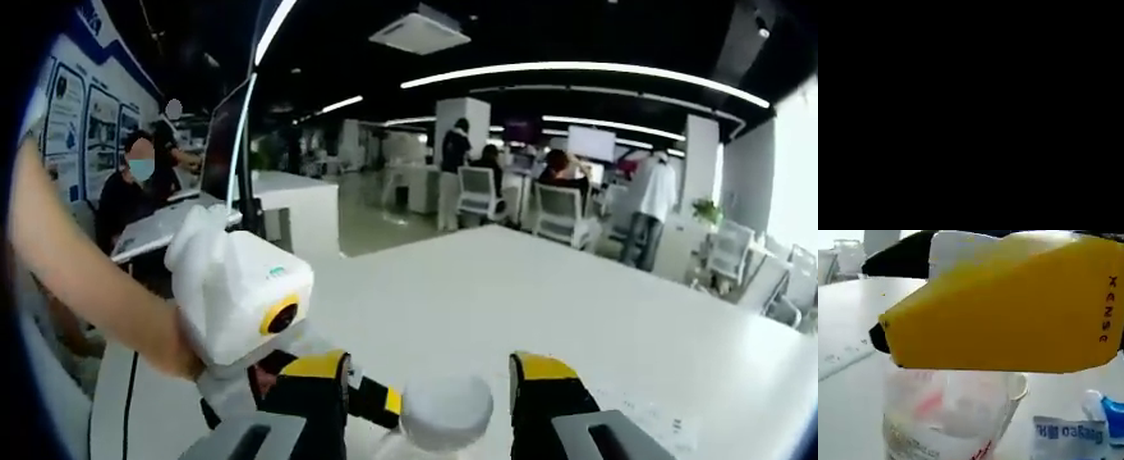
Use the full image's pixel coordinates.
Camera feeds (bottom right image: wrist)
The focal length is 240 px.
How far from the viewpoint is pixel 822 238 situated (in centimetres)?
292.3

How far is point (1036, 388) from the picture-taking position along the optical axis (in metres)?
0.353

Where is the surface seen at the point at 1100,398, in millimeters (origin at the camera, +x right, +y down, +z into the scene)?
(181, 67, 287)

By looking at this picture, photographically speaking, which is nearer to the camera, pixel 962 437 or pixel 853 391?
pixel 962 437

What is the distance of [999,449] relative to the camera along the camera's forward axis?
0.726 ft

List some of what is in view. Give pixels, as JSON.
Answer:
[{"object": "clear plastic bottle", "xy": [937, 455]}]

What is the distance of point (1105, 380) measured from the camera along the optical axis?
0.448 metres

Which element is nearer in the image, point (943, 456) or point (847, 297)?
point (943, 456)

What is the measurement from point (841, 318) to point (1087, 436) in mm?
520

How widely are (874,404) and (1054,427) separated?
20.6cm

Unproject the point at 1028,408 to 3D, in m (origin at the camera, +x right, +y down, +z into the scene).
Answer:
(0.078, 0.081, 0.300)

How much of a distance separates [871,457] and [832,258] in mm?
1634

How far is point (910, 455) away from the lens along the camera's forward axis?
0.286ft

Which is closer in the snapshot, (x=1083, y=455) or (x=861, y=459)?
(x=861, y=459)

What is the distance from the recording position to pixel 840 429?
0.196 meters

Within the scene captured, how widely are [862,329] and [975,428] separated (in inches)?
16.54

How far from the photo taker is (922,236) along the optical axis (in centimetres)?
10.5

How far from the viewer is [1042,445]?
0.740 ft
